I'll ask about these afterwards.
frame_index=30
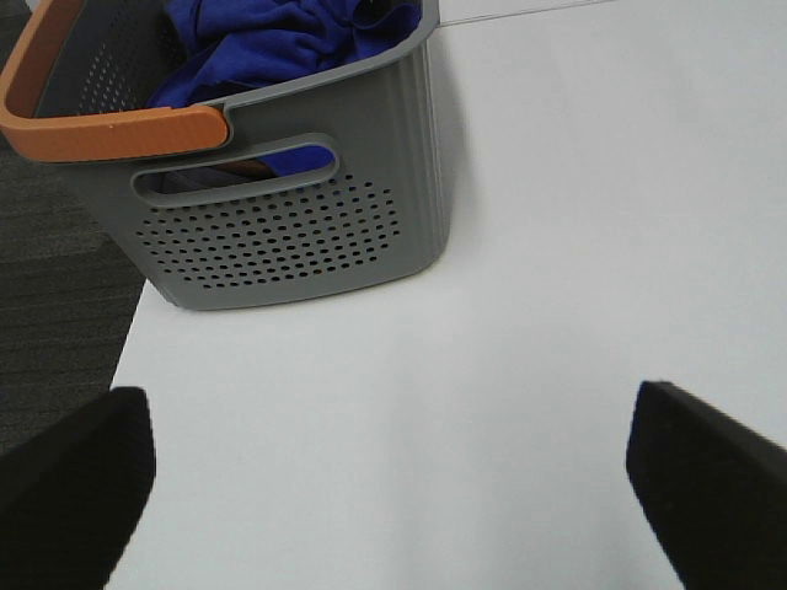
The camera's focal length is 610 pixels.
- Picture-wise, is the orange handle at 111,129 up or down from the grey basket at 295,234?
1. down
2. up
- 2. up
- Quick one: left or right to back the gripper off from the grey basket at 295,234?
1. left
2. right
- 2. right
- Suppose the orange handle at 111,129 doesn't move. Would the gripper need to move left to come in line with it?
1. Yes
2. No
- 1. Yes
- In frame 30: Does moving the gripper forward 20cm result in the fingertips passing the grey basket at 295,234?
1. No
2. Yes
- 1. No
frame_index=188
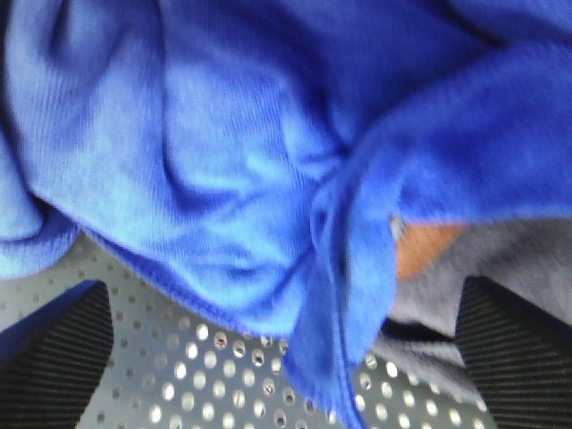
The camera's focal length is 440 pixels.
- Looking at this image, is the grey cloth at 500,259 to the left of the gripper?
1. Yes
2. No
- 2. No
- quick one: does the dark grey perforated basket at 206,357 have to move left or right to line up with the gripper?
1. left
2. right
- 2. right
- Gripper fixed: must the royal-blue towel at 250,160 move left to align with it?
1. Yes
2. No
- 2. No
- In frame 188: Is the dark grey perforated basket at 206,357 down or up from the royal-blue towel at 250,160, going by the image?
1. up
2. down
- 2. down
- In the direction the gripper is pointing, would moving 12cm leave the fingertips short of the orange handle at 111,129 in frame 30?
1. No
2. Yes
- 2. Yes
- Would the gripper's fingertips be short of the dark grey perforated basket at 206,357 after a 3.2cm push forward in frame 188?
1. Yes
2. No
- 1. Yes
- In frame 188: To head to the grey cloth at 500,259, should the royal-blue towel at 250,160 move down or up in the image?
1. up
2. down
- 2. down
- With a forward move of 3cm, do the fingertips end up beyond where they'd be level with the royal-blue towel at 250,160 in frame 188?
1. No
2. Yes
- 1. No
